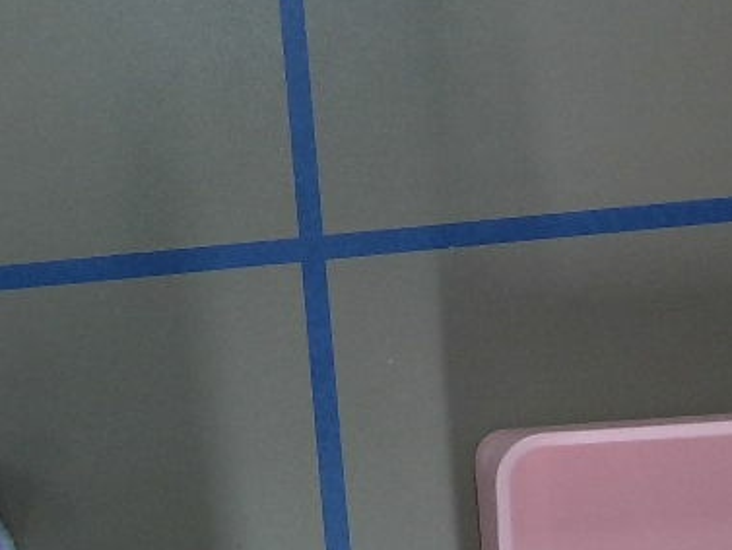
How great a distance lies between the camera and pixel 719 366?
37.0 cm

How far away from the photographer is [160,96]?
37.1cm

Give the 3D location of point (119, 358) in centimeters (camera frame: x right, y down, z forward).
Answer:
(-10.2, 3.4, 36.3)

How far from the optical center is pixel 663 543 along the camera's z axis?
36.1 centimetres

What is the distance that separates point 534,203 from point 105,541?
0.734 ft

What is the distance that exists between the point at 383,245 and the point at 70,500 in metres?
0.166

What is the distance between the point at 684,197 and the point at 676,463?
0.107 metres

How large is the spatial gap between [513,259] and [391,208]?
0.054 m

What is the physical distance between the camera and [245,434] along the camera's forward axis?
363 millimetres

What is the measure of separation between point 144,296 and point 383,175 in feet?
0.361

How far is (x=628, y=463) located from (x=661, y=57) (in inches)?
6.52

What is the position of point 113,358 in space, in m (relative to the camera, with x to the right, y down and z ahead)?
(-0.104, 0.034, 0.363)

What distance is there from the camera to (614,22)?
0.380 m

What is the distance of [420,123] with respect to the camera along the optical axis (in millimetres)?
374

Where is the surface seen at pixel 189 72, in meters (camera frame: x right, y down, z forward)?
(-0.073, -0.084, 0.373)

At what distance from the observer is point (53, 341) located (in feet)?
1.191

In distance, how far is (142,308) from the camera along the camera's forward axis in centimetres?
36.5

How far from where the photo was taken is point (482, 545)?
1.153 feet
